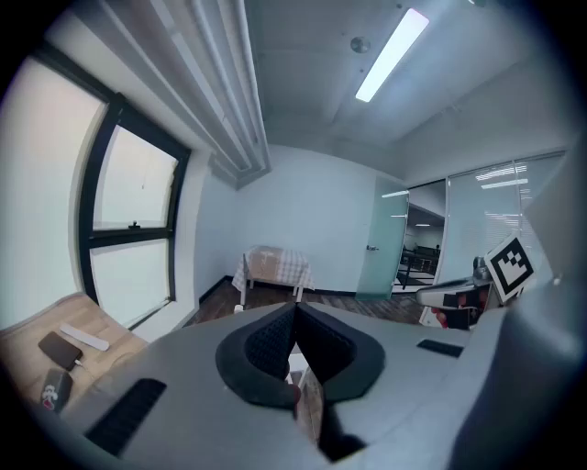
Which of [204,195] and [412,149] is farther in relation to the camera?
[412,149]

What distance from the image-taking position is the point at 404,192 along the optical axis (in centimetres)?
236.0

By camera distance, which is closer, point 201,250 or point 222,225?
point 201,250

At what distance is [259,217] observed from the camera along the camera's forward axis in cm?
219.3

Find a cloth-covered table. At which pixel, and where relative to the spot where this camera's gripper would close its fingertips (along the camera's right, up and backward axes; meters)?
(271,267), offset (-0.297, -0.325, -1.478)

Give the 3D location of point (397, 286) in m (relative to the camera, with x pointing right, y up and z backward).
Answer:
(2.479, -1.255, -2.823)

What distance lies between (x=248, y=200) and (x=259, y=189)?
10.01 inches

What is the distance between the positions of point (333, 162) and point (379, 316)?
2.66m

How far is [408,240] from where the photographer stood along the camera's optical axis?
9.369ft

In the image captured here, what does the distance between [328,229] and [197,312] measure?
2193 millimetres

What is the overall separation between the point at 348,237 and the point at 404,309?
69.79 inches

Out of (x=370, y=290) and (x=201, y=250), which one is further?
(x=370, y=290)

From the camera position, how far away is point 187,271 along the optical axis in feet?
3.91

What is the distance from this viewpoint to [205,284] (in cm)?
155.3

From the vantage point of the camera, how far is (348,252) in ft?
7.75

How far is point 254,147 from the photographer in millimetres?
1527

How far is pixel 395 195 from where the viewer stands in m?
2.35

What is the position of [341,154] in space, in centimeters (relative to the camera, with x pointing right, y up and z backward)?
(83.4, 146.9, -224.7)
